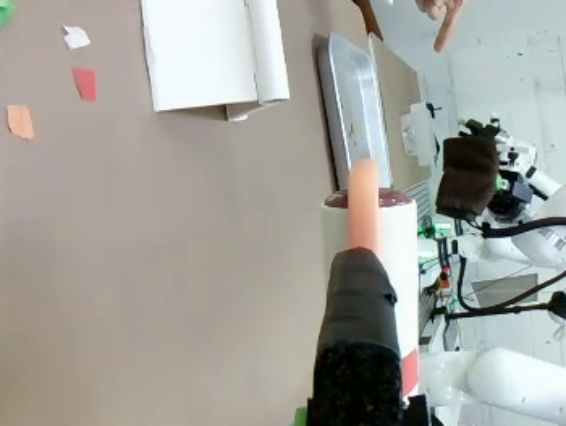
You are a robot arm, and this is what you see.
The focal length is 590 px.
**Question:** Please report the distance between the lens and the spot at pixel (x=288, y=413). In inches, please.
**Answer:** 24.6in

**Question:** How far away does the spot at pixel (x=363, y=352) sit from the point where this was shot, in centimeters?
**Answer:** 11.6cm

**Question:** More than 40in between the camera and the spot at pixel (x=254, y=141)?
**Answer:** no

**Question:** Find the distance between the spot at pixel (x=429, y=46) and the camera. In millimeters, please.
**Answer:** 3838mm

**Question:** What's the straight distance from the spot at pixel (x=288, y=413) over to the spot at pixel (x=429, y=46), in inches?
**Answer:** 142.9in

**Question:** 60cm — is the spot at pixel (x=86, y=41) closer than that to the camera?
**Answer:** yes

